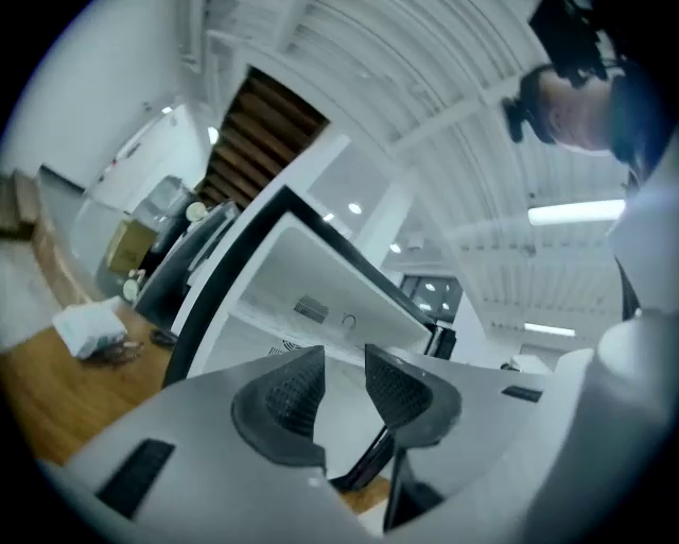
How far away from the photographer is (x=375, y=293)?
0.23 meters

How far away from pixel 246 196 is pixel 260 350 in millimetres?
2798

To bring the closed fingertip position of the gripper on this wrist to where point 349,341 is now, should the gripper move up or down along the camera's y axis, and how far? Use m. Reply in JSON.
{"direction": "down", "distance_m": 0.168}

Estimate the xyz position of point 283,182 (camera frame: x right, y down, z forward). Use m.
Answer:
(-0.472, -0.706, 1.165)

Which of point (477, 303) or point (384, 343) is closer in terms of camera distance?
point (384, 343)

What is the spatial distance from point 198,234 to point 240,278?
1084 millimetres

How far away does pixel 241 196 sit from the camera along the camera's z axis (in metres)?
2.28

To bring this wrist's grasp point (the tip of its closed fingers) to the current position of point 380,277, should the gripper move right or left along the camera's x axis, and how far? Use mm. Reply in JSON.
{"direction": "right", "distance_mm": 47}

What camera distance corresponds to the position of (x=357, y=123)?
1.25m

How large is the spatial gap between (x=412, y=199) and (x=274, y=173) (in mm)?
1851

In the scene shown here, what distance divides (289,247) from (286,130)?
2.28 m

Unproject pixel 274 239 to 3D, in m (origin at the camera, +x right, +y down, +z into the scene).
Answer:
(-0.069, -0.030, 0.154)

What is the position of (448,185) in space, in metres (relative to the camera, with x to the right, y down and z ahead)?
(1.241, -0.985, 1.557)

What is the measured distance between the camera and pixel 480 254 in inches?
79.04

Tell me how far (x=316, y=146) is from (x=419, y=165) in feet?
3.81

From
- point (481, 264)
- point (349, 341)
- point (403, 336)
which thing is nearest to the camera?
point (403, 336)

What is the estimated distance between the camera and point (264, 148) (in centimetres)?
179.3

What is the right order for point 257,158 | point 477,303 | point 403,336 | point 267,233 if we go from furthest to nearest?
point 477,303
point 257,158
point 403,336
point 267,233

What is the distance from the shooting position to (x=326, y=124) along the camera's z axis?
1.48 m

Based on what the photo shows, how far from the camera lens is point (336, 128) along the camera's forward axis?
4.508 feet

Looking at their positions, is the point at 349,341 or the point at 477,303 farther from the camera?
the point at 477,303

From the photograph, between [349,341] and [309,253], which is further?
[349,341]

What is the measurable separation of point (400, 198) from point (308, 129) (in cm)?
140.6

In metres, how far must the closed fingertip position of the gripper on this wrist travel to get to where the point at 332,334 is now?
0.36

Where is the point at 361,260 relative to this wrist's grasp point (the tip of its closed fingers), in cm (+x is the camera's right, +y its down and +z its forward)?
(1.7, -6.5, 9.9)

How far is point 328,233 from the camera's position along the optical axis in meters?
0.18

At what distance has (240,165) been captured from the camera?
1.89 m
